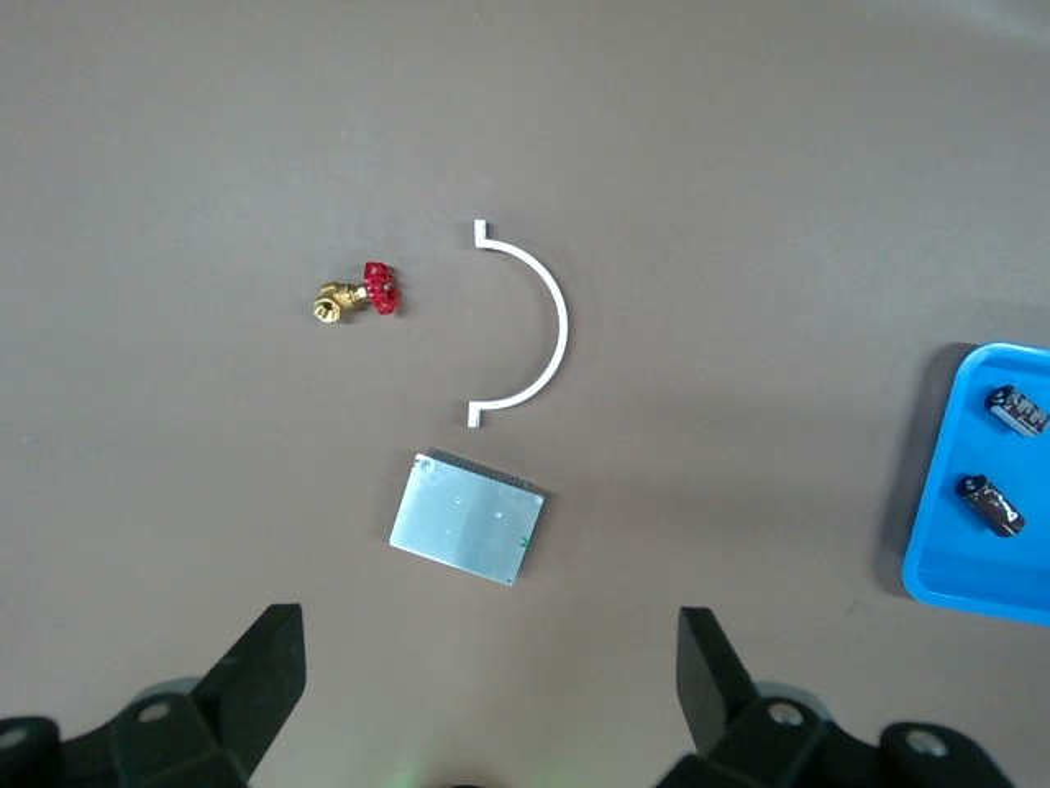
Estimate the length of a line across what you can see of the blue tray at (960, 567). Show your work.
True size ≈ 25.9 cm
Edge pixels: (976, 350), (976, 611)
Size in pixels = 611 - 350 = 261 px
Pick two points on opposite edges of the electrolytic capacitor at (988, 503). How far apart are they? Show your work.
True size ≈ 7.2 cm
Edge pixels: (963, 477), (1018, 533)
Size in pixels = √((1018 - 963)² + (533 - 477)²) = 78 px
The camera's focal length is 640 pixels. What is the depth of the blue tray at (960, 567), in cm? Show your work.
Distance from the camera = focal length · true size / size in pixels = 640 · 25.9 / 261 = 63.5 cm
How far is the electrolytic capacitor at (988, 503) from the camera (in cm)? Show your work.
Distance from the camera = focal length · true size / size in pixels = 640 · 7.2 / 78 = 59.1 cm
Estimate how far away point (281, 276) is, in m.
0.63
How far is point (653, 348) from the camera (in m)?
0.63
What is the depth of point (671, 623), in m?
0.67
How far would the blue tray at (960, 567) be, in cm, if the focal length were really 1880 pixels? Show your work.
Distance from the camera = focal length · true size / size in pixels = 1880 · 25.9 / 261 = 186.6 cm
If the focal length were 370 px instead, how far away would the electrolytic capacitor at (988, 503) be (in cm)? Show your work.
Distance from the camera = focal length · true size / size in pixels = 370 · 7.2 / 78 = 34.2 cm
